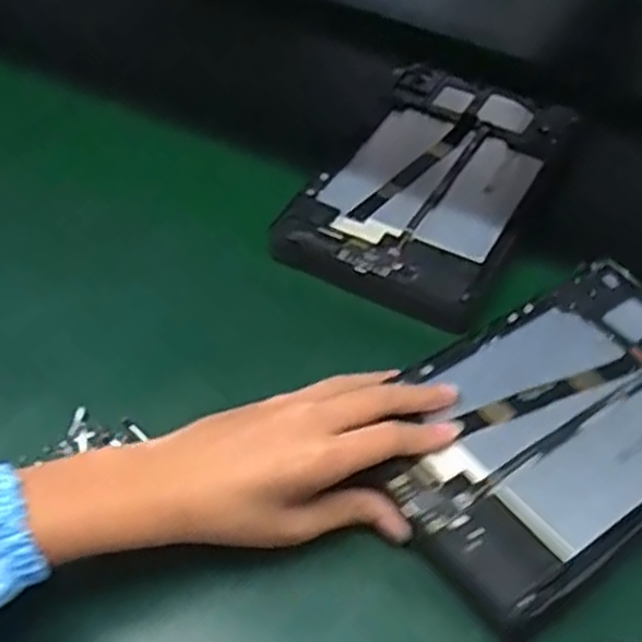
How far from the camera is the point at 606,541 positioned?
1.290 ft

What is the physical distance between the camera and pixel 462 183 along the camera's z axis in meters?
0.61

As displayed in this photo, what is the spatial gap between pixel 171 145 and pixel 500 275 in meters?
0.26

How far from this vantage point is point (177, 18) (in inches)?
45.87

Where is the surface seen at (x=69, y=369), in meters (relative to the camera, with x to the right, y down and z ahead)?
(-0.176, 0.035, 0.582)

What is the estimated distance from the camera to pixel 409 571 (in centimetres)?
41.9

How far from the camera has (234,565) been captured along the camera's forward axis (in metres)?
0.43

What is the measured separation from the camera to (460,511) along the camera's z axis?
1.321 feet

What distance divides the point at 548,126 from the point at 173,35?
689mm

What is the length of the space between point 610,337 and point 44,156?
416mm

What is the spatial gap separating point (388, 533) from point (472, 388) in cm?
9.9

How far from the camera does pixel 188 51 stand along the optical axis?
3.884 feet

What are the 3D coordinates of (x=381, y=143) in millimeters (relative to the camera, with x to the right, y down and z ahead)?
(48, -138, 644)

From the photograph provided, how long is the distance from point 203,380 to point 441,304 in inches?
7.47

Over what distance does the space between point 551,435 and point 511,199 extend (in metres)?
0.21

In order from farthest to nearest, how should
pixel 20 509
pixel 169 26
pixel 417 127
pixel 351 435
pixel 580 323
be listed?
pixel 169 26 → pixel 417 127 → pixel 580 323 → pixel 351 435 → pixel 20 509

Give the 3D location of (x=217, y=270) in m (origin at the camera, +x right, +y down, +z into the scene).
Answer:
(-0.074, -0.036, 0.602)

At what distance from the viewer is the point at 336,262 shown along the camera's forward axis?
1.832 feet

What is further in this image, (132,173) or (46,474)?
(132,173)

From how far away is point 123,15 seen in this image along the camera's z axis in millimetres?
1141

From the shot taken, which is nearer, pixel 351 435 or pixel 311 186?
pixel 351 435

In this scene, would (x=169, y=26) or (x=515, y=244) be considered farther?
(x=169, y=26)

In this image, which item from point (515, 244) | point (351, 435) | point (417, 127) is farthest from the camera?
point (417, 127)
